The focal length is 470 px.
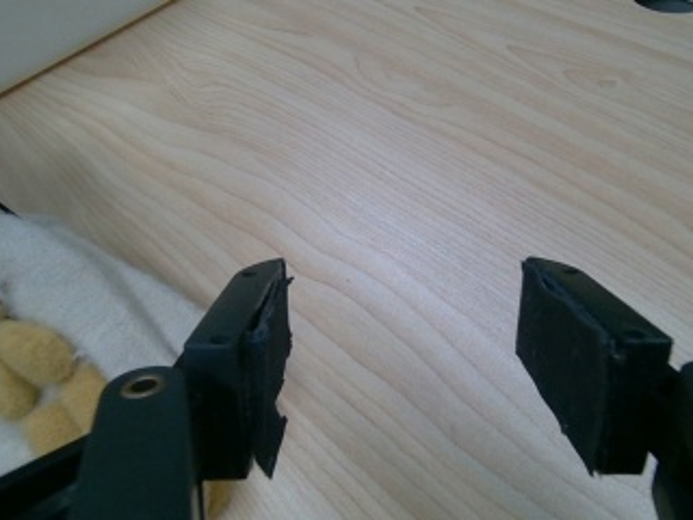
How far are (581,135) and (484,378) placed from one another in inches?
5.46

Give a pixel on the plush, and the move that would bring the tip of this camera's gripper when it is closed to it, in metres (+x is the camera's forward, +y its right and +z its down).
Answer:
(70, 293), offset (0.081, -0.124, 0.007)

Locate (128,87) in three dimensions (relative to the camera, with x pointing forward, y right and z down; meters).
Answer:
(0.319, -0.145, -0.115)

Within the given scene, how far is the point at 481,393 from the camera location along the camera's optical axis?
0.573 feet

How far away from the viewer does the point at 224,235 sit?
9.28 inches

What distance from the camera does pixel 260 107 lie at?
0.936ft

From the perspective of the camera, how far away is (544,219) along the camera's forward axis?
211mm

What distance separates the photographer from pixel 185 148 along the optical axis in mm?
276

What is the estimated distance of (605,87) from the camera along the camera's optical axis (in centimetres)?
24.8

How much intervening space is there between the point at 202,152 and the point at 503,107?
0.557ft

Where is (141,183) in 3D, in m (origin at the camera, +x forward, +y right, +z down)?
(0.266, -0.114, -0.043)

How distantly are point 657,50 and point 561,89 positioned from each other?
0.062 meters

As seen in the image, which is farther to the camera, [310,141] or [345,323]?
[310,141]

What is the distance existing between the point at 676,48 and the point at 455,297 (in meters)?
0.202

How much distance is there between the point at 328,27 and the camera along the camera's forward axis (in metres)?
0.320

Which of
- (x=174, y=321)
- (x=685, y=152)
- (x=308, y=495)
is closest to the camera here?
(x=308, y=495)

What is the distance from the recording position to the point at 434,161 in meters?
0.240

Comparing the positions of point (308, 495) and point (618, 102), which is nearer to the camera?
point (308, 495)
